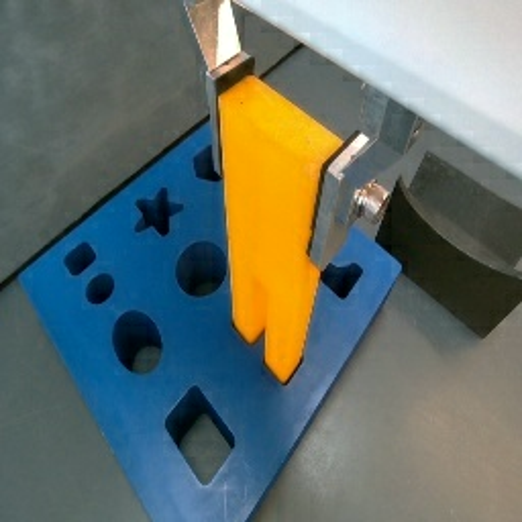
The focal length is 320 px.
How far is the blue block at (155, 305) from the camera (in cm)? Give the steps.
Physical size ≈ 23.6 cm
Edge pixels: (60, 240), (312, 414)
Size in pixels = sqrt((312 - 60)^2 + (414 - 240)^2) = 306 px
Depth = focal length * physical size / size in pixels = 320 * 23.6 / 306 = 24.7 cm
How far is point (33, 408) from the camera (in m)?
0.263
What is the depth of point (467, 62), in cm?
6.1
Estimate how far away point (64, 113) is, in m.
0.335
